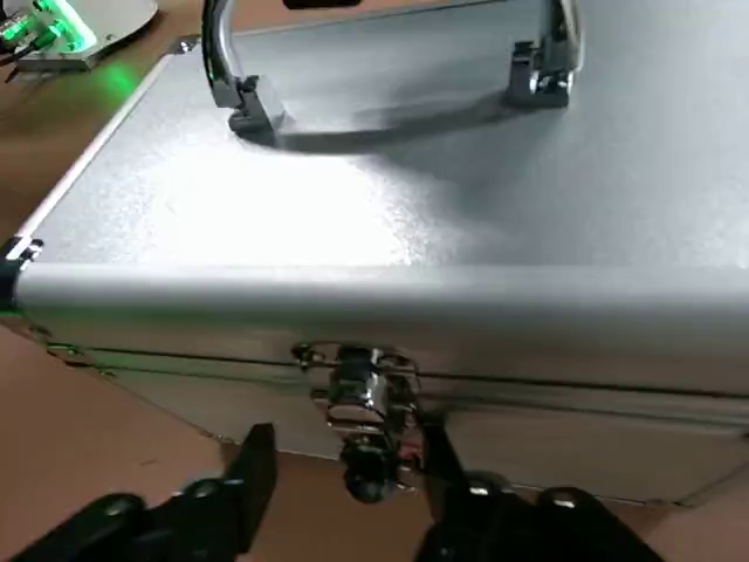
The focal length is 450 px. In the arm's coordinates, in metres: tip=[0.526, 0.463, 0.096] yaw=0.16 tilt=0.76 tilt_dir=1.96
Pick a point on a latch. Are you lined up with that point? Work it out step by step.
Latch: at (358, 392)
Where the gripper would land, going straight down: (351, 441)
Offset right in the picture ≈ 0.015 m
Offset up in the picture ≈ -0.005 m, after correcting for the viewing angle (in raw pixels, the point is above the landing spot)
Picture right, in the arm's axes = (cos(yaw), sin(yaw)) = (cos(0.16), sin(0.16)) = (0.987, 0.159)
Picture up, in the arm's axes = (-sin(yaw), cos(yaw)) = (-0.159, 0.987)
Move = offset right × picture right + offset up × picture up = 0.015 × (0.987, 0.159) + (-0.005) × (-0.159, 0.987) = (0.016, -0.003) m
Goal = tip + move = (0.526, 0.463) + (0.016, -0.003) = (0.542, 0.460) m
Length of the move = √(0.016² + (-0.003)²) = 0.016 m
Lined up (within 0.02 m)? 0.016 < 0.02, so yes
